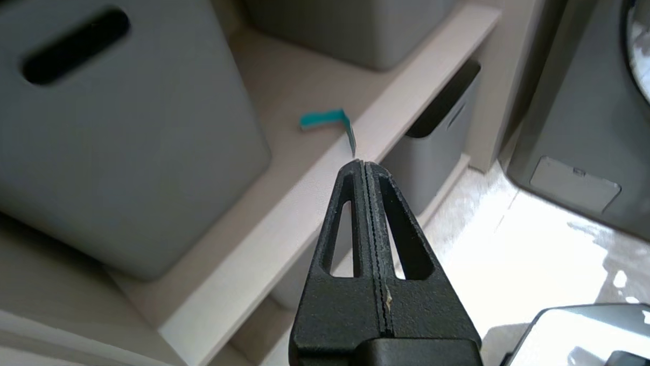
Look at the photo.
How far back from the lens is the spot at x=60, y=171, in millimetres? approx. 268 mm
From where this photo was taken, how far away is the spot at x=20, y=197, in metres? approx. 0.254 m
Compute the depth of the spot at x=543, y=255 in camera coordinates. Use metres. approx. 0.786 m
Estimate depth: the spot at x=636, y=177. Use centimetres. approx. 65.4 cm
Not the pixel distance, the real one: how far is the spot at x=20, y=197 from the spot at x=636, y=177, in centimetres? approx. 90.5 cm
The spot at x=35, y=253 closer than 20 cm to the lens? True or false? false
